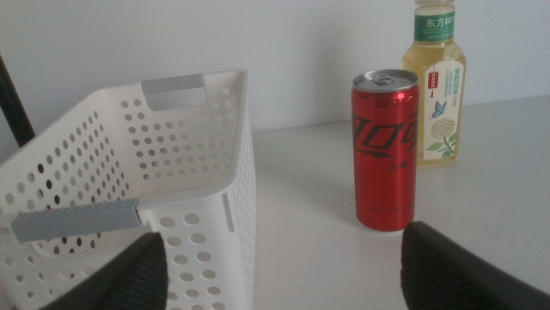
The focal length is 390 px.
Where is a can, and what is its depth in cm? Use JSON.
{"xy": [386, 150], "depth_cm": 32.3}
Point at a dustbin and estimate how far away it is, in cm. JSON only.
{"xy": [130, 173], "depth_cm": 49.1}
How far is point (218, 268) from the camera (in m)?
0.264
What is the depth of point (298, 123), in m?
0.642
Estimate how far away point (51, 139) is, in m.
0.348
